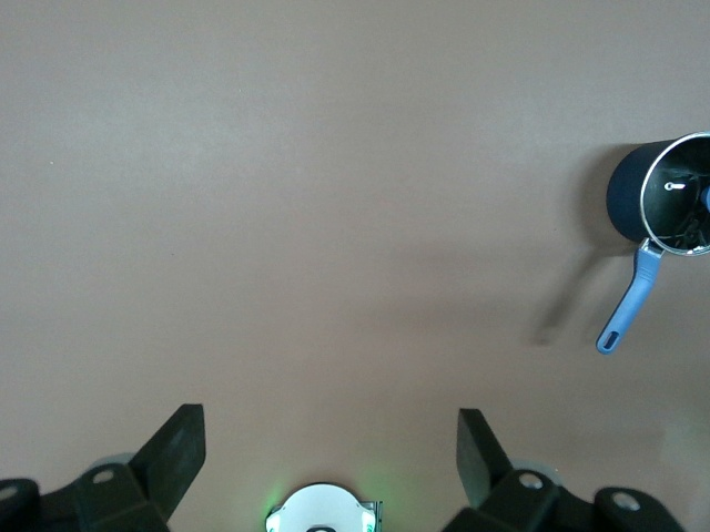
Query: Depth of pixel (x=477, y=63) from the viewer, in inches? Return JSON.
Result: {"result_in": 24.6}
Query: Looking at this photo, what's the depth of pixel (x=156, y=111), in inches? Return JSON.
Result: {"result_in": 23.8}
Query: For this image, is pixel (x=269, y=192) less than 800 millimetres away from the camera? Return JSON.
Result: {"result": true}
